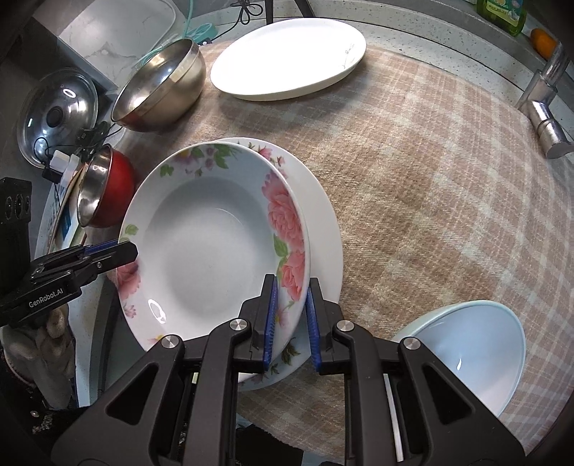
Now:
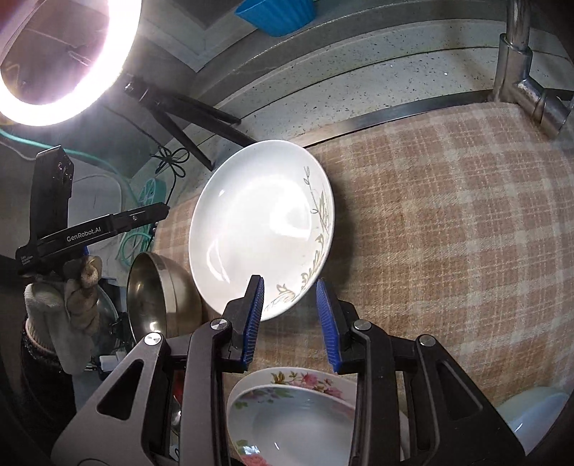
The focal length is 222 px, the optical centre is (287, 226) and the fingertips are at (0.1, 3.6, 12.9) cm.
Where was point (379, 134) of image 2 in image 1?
[414, 62]
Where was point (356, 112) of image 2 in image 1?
[406, 53]
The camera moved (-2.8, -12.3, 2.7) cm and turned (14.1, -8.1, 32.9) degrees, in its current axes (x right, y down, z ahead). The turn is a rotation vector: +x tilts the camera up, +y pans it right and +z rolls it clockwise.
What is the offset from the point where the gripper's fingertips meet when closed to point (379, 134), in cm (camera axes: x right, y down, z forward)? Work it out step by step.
Match in image 1: (414, 62)
Lens distortion: too large to triangulate
Depth by eye: about 18.6 cm
Right of the camera: about 8.7 cm
Down from the camera: about -8.8 cm
From the fingertips = (right, down, depth) - fingertips = (8.7, -8.8, 18.6) - (0.1, 3.6, 12.9) = (8.6, -12.4, 5.7) cm
Between the fingers? no
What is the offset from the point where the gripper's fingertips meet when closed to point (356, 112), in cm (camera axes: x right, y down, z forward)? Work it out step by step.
Match in image 1: (406, 53)
Lens distortion: too large to triangulate
Depth by eye: about 23.8 cm
Right of the camera: about 8.4 cm
Down from the camera: about -14.1 cm
From the fingertips = (right, down, depth) - fingertips = (8.4, -14.1, 23.8) - (0.1, 3.6, 12.9) = (8.3, -17.7, 10.9) cm
Between the fingers? no
